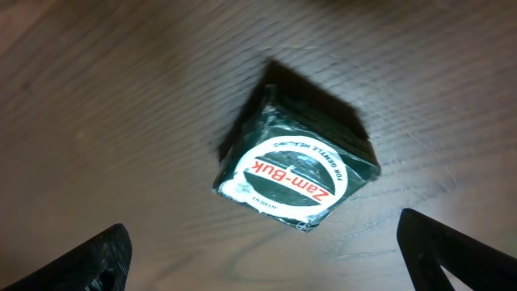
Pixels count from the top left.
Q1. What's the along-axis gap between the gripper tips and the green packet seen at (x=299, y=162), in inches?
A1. Approx. 1.4 inches.

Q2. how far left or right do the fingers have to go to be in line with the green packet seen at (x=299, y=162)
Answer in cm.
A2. 2.0 centimetres to the right or so.

